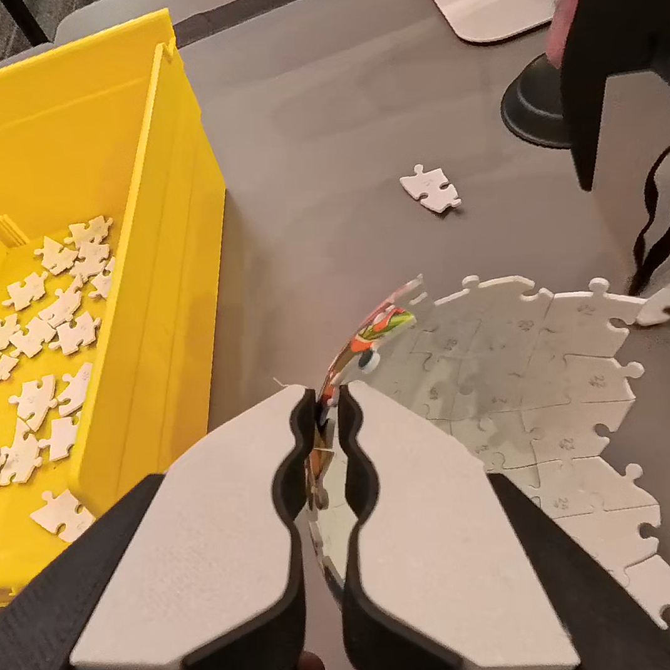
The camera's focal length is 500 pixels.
Operator: Less than 20 inches from the camera: is that where the grey table at x=375, y=101 is?
Robot: Yes.
Operator: Please tell me the depth of the point at x=584, y=370 as seen from the camera. Answer in a sentence.
Robot: The point at x=584, y=370 is at a depth of 7.2 inches.
Operator: Depth to the point at x=281, y=615, please. Answer in a sentence.
Robot: Along the camera's viewing axis, the point at x=281, y=615 is 2.5 inches out.
Operator: Please compare the point at x=427, y=646 and the point at x=266, y=108 and say which is nearer to the camera. Answer in a sentence.
Robot: Of the point at x=427, y=646 and the point at x=266, y=108, the lower depth value goes to the point at x=427, y=646.
Operator: How far do you reckon the grey table at x=375, y=101 is from the point at x=427, y=646? Answer in a sentence.
Robot: In the real scene, the grey table at x=375, y=101 and the point at x=427, y=646 are separated by 15.5 inches, point to point.
Operator: What's the z-distance of the point at x=537, y=59 from the camera? Answer in a sentence.
Robot: The distance from the camera to the point at x=537, y=59 is 14.0 inches.
Operator: Estimate how far from the lens the point at x=230, y=33 is. Answer in a sentence.
Robot: The point at x=230, y=33 has a depth from the camera of 20.5 inches.
